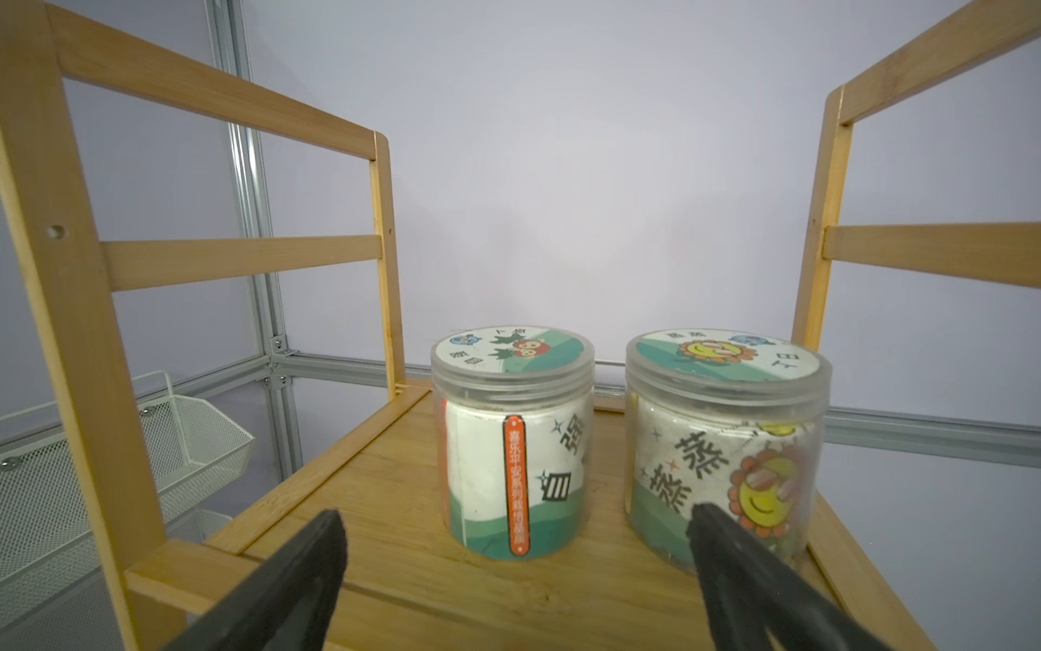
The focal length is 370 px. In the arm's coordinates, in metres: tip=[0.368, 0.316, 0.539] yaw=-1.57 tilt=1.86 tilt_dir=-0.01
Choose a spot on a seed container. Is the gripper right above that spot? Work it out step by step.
Seed container: pixel (511, 450)
Spot straight below the gripper: below the picture
Offset right in the picture: about -0.003 m
Offset up in the picture: about 0.061 m
Picture right, in the arm's axes = (cos(yaw), sin(yaw)) = (cos(-1.57), sin(-1.57)) = (0.001, -1.000)
Picture up, in the arm's axes = (-sin(yaw), cos(yaw)) = (1.000, 0.001)
Move = offset right * picture right + offset up * picture up = -0.003 * (0.001, -1.000) + 0.061 * (1.000, 0.001) = (0.061, 0.003) m
New position = tip + move = (0.368, 0.316) + (0.061, 0.003) = (0.429, 0.319) m
Length of the move = sqrt(0.061^2 + 0.003^2) = 0.061 m
Lined up (within 0.02 m)? 0.061 >= 0.02, so no
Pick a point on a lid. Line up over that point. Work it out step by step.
Lid: pixel (511, 348)
Spot straight below the gripper: below the picture
Offset right in the picture: about -0.003 m
Offset up in the picture: about 0.094 m
Picture right, in the arm's axes = (cos(yaw), sin(yaw)) = (cos(-1.57), sin(-1.57)) = (0.001, -1.000)
Picture up, in the arm's axes = (-sin(yaw), cos(yaw)) = (1.000, 0.001)
Move = offset right * picture right + offset up * picture up = -0.003 * (0.001, -1.000) + 0.094 * (1.000, 0.001) = (0.094, 0.003) m
New position = tip + move = (0.368, 0.316) + (0.094, 0.003) = (0.462, 0.319) m
Length of the move = sqrt(0.094^2 + 0.003^2) = 0.094 m
Lined up before moving (within 0.02 m)? 0.094 >= 0.02, so no
